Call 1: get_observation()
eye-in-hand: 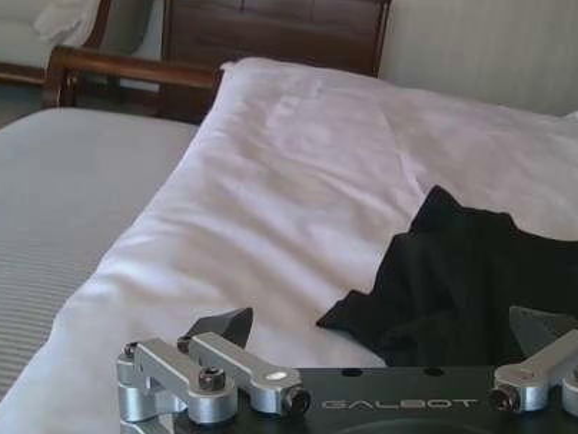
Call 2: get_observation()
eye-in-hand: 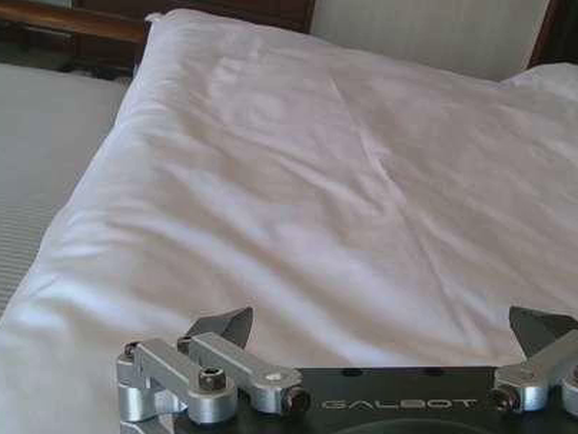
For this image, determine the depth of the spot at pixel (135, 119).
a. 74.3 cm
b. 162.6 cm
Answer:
a
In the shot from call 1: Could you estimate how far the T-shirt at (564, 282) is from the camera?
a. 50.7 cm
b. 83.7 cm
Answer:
a
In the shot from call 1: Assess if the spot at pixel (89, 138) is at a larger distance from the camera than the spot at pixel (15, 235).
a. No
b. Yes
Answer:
b
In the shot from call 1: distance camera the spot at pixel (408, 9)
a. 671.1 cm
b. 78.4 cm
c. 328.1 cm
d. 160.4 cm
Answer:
c
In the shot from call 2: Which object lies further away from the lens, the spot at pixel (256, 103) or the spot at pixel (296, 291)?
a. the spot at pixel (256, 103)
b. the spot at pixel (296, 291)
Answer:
a
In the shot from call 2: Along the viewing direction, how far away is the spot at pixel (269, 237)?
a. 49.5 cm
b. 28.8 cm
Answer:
a
